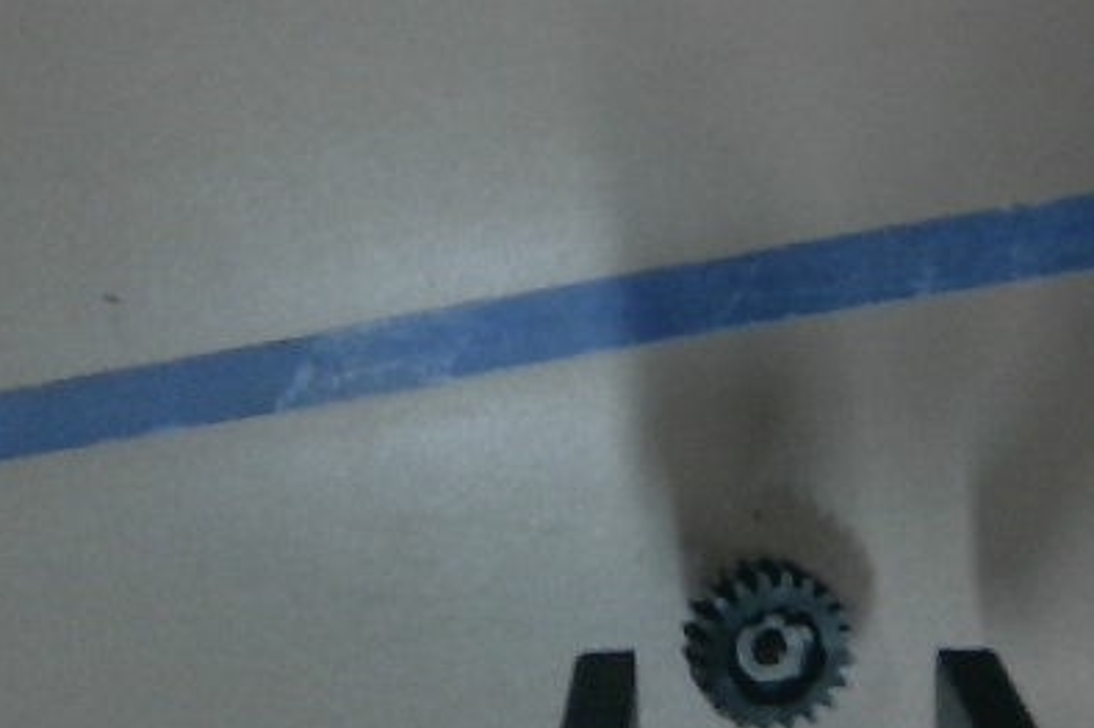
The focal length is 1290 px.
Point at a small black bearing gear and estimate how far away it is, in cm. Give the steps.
Pixel: (768, 638)
Edge pixels: (715, 587), (827, 707)
Size in the image = sqrt((827 - 715)^2 + (707 - 587)^2) = 164 px
Real size ≈ 2.3 cm
Depth = focal length * real size / size in the image = 1290 * 2.3 / 164 = 18.1 cm
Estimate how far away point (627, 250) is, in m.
0.173
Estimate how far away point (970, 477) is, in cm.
17.4
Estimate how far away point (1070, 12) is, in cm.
16.3
